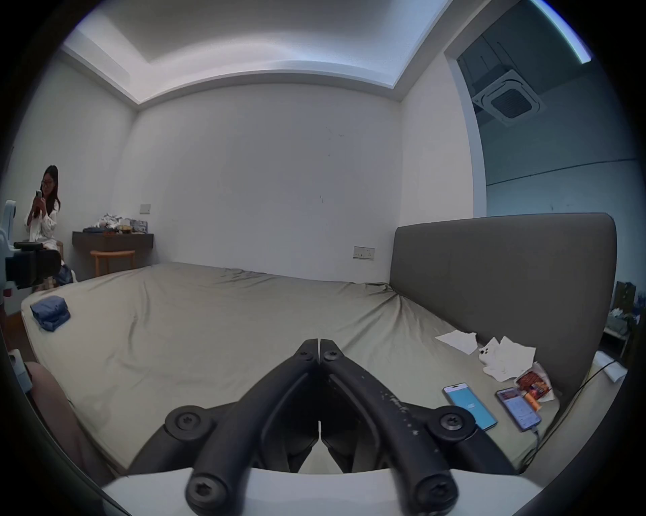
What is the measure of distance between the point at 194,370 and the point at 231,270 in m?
1.209

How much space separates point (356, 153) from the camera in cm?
145.6

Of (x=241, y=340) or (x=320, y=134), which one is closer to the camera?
(x=241, y=340)

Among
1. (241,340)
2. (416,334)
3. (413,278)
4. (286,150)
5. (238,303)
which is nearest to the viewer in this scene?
(241,340)

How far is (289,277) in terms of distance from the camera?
4.904 feet

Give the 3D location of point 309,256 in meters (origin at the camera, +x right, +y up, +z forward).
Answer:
(-0.110, 0.014, 1.512)

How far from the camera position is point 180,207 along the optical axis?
4.528 ft

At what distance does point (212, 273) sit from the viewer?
1.255 metres

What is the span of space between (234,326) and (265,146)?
1440 millimetres

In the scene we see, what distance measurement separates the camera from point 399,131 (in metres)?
1.458

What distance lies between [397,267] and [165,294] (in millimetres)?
1497

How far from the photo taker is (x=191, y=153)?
1328 millimetres

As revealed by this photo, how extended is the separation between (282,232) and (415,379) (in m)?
1.328

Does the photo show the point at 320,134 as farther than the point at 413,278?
Yes

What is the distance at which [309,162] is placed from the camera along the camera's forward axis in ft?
4.714

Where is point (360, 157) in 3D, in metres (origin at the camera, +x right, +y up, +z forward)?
(0.315, 0.858, 1.462)

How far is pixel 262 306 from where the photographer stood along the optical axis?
822 mm

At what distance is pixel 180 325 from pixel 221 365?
0.846 ft

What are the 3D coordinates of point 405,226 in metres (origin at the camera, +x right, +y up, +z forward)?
(0.603, 0.235, 1.310)

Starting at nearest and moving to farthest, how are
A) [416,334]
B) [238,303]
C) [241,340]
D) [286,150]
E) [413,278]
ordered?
[241,340]
[416,334]
[238,303]
[413,278]
[286,150]

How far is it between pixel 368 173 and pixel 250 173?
3.215 ft

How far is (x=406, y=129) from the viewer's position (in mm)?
1377

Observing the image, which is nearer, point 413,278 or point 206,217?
point 413,278
